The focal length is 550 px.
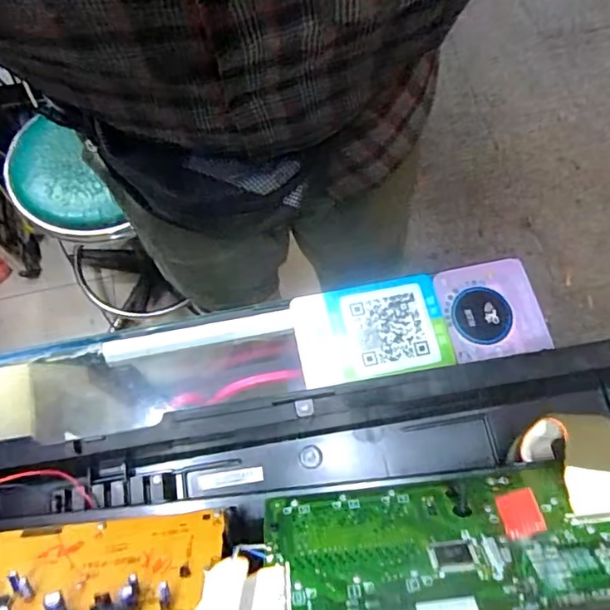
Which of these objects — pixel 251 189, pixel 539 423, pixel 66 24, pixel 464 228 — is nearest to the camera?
pixel 66 24

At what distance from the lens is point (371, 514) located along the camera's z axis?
354 mm

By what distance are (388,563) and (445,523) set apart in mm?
48

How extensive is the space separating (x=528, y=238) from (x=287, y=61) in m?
1.427

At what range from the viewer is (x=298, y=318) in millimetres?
484

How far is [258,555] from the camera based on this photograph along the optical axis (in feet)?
1.079

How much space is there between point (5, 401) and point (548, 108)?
1.804 meters

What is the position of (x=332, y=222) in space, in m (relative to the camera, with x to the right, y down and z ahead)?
(0.035, -0.106, 0.711)

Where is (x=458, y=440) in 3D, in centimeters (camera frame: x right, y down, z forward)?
(12.3, 10.9, 44.3)

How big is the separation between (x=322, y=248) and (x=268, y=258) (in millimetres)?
106

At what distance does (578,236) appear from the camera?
1587 mm

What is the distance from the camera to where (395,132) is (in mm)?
577

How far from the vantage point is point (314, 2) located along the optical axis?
0.901 ft

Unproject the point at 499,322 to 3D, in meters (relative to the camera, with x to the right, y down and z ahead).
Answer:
(0.168, 0.015, 0.478)

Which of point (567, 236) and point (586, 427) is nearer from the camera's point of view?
point (586, 427)

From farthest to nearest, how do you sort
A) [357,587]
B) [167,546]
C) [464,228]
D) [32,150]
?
[464,228] → [32,150] → [167,546] → [357,587]

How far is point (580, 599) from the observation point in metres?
0.289

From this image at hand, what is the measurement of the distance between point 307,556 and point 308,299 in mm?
221

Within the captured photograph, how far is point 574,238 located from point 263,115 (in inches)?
56.69

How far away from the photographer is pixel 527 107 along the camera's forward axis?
1.781 metres

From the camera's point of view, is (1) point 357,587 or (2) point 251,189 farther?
(2) point 251,189

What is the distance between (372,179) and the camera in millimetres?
619
